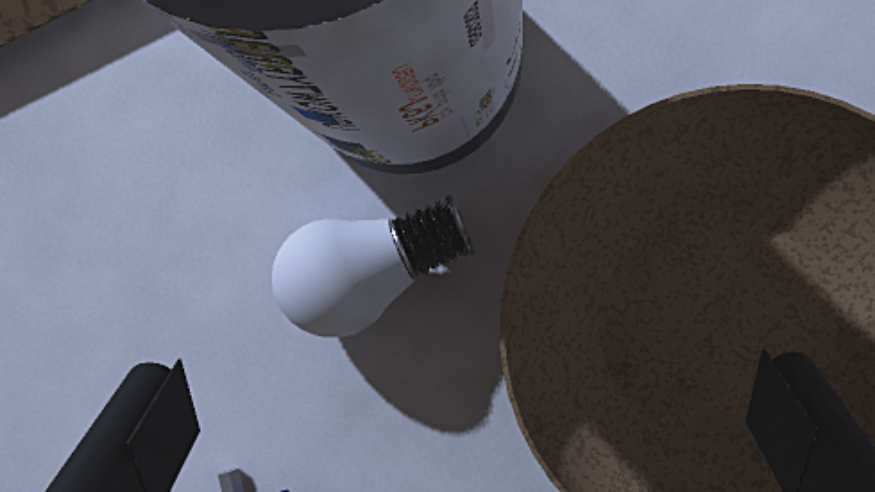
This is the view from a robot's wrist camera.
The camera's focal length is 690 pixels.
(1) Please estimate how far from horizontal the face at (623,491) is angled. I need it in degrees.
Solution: 45
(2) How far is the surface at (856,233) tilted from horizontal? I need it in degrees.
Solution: 35
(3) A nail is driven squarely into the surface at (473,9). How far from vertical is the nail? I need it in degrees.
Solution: 90
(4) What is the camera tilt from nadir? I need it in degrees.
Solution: 8
